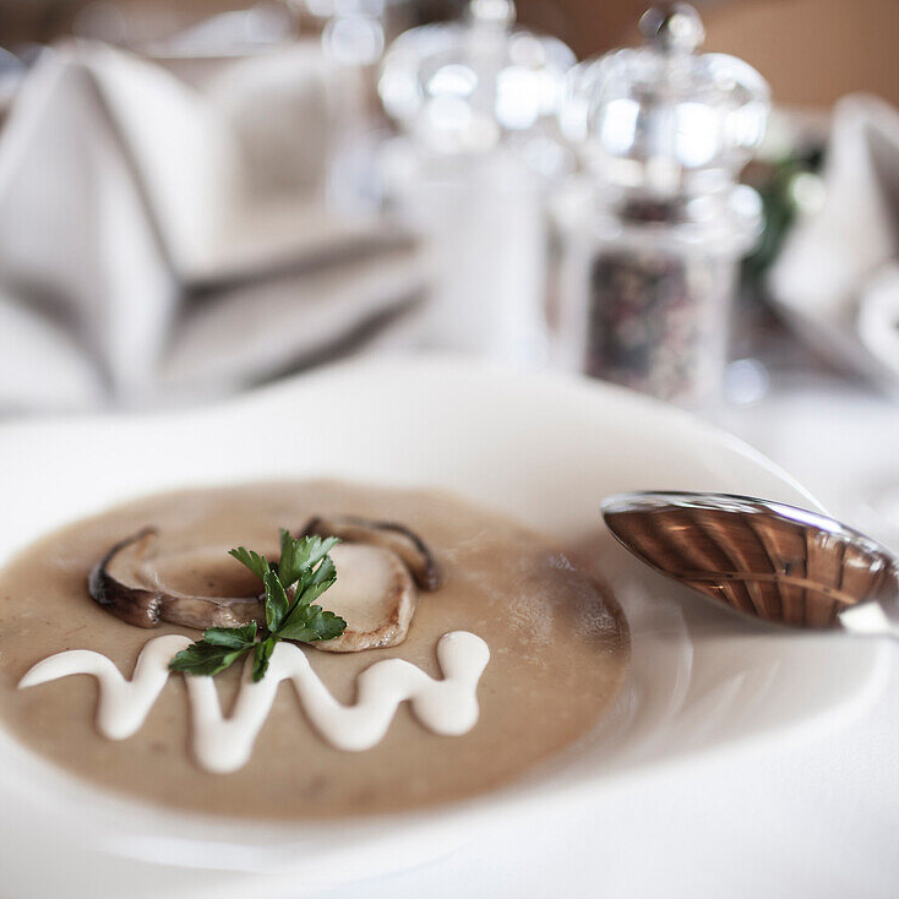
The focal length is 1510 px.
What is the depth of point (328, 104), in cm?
55.2
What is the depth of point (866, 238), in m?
0.464
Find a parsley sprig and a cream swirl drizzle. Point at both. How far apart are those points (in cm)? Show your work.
Parsley sprig: at (277, 608), depth ≈ 30.5 cm
Cream swirl drizzle: at (259, 696), depth ≈ 28.9 cm
Gap in the image plane ≈ 1.5 cm
Depth gap = 30.5 − 28.9 = 1.6 cm
Total distance = √(gap in the image plane² + depth gap²) = √(1.5² + 1.6²) = 2.2 cm
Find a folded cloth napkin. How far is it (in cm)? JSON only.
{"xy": [75, 249], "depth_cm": 46.3}
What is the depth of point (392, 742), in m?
0.279
